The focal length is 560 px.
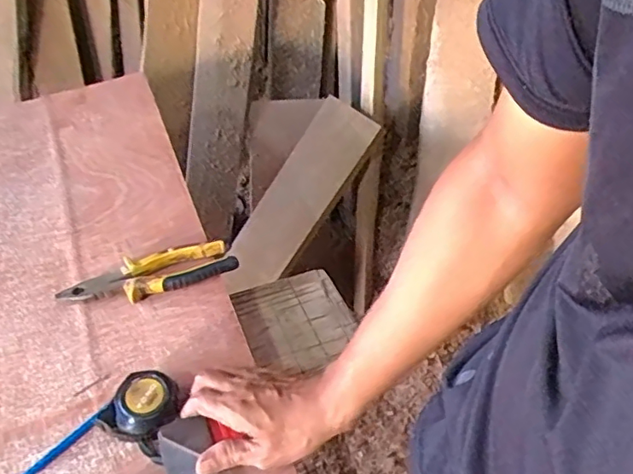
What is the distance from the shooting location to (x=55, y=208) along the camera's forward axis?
778 mm

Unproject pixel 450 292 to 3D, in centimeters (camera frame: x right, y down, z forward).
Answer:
(10.0, 4.2, 42.3)

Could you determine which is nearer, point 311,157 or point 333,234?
point 311,157

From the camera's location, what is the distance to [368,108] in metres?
1.269

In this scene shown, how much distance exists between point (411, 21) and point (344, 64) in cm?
17.0

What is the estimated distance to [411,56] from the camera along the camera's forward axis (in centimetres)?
125.9

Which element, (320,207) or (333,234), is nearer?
(320,207)

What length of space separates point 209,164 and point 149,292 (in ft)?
2.436

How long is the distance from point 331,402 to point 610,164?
0.320 meters

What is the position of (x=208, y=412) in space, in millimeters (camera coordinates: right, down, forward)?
(-97, 157, 506)

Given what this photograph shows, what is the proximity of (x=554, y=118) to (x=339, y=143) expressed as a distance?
0.974 metres

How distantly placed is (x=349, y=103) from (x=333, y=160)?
134 mm

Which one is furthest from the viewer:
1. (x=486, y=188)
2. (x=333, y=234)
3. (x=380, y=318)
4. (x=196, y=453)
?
(x=333, y=234)

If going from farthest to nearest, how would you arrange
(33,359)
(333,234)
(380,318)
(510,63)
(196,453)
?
(333,234) > (33,359) > (196,453) > (380,318) > (510,63)

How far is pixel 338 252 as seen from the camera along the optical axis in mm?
1587

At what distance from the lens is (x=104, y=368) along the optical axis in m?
0.603

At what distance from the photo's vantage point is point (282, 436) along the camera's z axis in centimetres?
48.8

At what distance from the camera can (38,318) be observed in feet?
2.124

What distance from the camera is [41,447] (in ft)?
1.793

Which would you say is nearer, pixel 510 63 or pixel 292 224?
pixel 510 63

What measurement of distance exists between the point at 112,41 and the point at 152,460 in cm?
116.3

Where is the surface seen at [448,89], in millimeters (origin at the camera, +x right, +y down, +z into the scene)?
(286, -321, 1225)

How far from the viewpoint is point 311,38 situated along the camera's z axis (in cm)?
129.0
